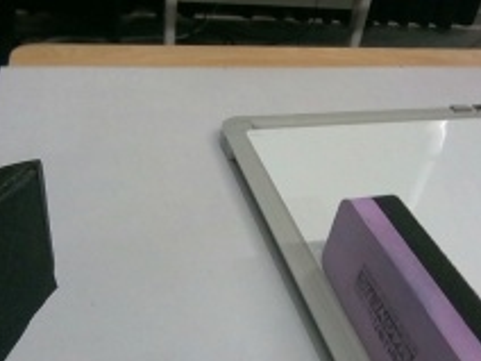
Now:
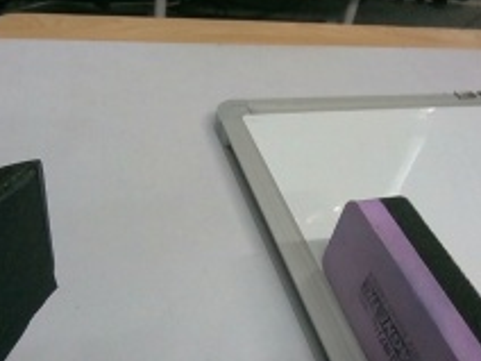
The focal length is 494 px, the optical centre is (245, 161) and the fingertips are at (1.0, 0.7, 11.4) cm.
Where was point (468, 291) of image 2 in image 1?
[454, 276]
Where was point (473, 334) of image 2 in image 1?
[457, 313]
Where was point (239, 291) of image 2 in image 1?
[243, 289]
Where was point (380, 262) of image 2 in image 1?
[372, 253]
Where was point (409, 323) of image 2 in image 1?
[400, 307]
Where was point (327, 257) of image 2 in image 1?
[325, 254]
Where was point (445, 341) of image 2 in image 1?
[432, 320]
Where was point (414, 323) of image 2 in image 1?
[404, 307]
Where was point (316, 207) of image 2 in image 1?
[317, 212]
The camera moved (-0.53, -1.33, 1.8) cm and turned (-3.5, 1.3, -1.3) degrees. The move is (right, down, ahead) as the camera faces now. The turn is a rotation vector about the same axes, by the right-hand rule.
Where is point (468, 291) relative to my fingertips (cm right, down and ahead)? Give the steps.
Same point in image 1: (454, 276)
Lens distortion: small
Without the rotation = (454, 276) rotated by (3.5, -1.3, 1.3) degrees = (436, 248)
Parallax in y = 248 - 291 = -43 px
Pixels from centre = 248 - 161 = 87 px
Depth = (focal length * move down - pixels from centre * move ahead) / parallax = (494 * (-1.33) - 87 * 1.8) / (-43) = (-657.02 - 156.6) / (-43) = -813.62 / (-43) = 18.9 cm
Right of the camera = (x - centre x) * depth / focal length = (468 - 245) * 18.9 / 494 = 8.5 cm
Down from the camera = (y - centre y) * depth / focal length = (291 - 161) * 18.9 / 494 = 5.0 cm
From the fingertips = (right, down, depth) - fingertips = (8.5, 5.0, 18.9) - (1.0, 0.7, 11.4) = (7.5, 4.3, 7.5) cm
If I closed now, would that point be between the fingertips? no
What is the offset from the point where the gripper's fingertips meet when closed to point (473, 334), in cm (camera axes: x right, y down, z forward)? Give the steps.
Same point in image 1: (457, 313)
Lens distortion: small
Without the rotation = (457, 313) rotated by (3.5, -1.3, 1.3) degrees = (437, 284)
Parallax in y = 284 - 334 = -50 px
Pixels from centre = 284 - 161 = 123 px
Depth = (focal length * move down - pixels from centre * move ahead) / parallax = (494 * (-1.33) - 123 * 1.8) / (-50) = (-657.02 - 221.4) / (-50) = -878.42 / (-50) = 17.6 cm
Right of the camera = (x - centre x) * depth / focal length = (473 - 245) * 17.6 / 494 = 8.1 cm
Down from the camera = (y - centre y) * depth / focal length = (334 - 161) * 17.6 / 494 = 6.2 cm
From the fingertips = (right, down, depth) - fingertips = (8.1, 6.2, 17.6) - (1.0, 0.7, 11.4) = (7.1, 5.5, 6.2) cm
If I closed now, would that point be between the fingertips? no
